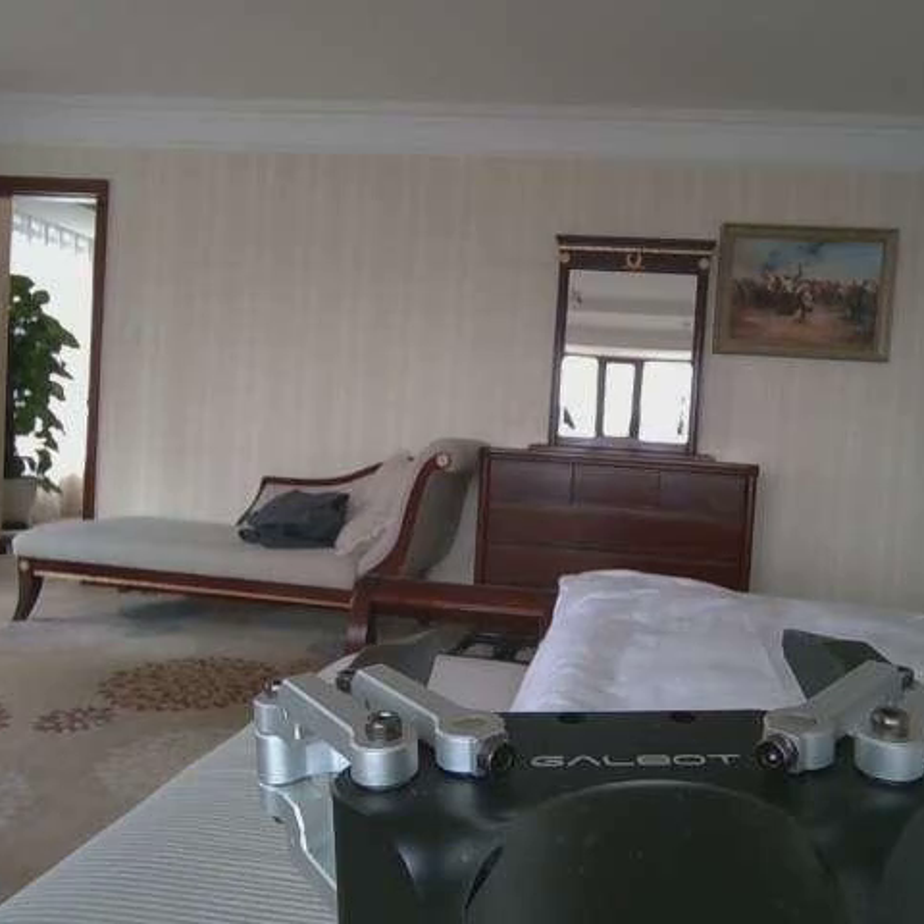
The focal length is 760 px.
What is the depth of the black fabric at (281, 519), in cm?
342.8
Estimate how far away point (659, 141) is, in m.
3.591
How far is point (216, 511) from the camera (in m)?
3.871
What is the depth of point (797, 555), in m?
3.600
